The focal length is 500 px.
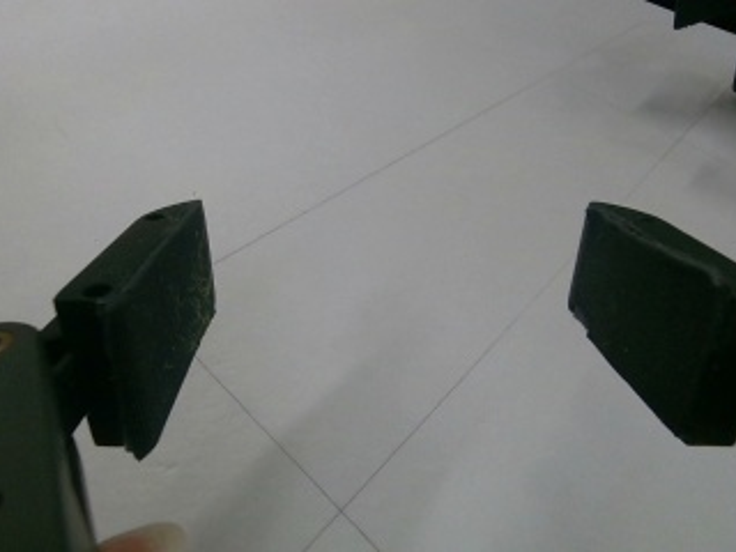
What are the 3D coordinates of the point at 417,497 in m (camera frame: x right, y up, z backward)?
(0.014, -0.062, -0.139)

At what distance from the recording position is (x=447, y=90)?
0.988ft

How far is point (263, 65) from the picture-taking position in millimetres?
282

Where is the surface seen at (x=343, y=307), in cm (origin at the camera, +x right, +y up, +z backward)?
(-0.9, -1.1, -17.9)

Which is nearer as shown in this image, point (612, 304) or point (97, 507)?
point (612, 304)

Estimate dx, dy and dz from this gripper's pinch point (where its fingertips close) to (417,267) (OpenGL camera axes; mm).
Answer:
(16, -1, -90)

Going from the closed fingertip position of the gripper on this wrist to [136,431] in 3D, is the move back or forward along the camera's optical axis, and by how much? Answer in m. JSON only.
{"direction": "back", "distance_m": 0.029}

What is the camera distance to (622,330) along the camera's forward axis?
0.312ft

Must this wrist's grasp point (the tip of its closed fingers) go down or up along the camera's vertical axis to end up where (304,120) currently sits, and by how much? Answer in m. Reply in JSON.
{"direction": "up", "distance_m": 0.074}

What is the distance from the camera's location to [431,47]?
1.110ft

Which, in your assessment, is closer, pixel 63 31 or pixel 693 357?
pixel 693 357

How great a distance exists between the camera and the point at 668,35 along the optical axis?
1.454ft

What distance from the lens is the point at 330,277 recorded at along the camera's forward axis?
187mm

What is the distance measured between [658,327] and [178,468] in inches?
4.68

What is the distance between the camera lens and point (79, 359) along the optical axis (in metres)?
0.073

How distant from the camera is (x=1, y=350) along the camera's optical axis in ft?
0.217

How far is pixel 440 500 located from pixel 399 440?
2.0cm

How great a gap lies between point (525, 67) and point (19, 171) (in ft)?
1.001

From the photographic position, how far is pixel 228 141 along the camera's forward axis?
230 millimetres

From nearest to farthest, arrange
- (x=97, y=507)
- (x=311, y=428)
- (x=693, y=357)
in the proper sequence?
(x=693, y=357), (x=97, y=507), (x=311, y=428)

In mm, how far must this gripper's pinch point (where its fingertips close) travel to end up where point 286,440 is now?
68

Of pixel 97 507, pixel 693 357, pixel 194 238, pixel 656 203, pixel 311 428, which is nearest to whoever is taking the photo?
pixel 693 357

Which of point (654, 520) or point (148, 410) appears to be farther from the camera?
point (654, 520)

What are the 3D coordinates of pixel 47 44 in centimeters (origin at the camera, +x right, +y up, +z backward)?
(-17.0, 12.3, -25.9)

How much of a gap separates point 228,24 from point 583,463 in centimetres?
30.6

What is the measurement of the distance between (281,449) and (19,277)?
10.5cm

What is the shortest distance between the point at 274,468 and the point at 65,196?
134mm
